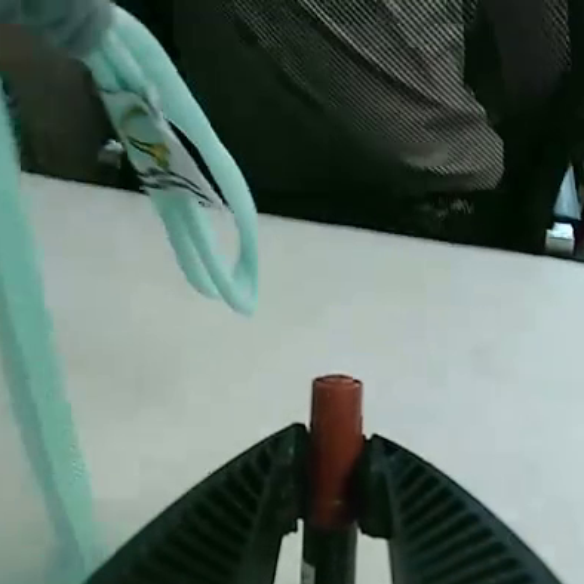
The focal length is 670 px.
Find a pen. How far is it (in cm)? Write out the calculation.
Location: (334, 430)
Edge pixels: (304, 542), (354, 545)
Size in pixels = sqrt((354 - 304)^2 + (545 - 542)^2) = 50 px
Actual size ≈ 1.0 cm
Depth = focal length * actual size / size in pixels = 670 * 1.0 / 50 = 13.4 cm
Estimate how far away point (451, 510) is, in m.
0.106
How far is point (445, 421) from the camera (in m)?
0.313
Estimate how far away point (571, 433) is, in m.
0.315
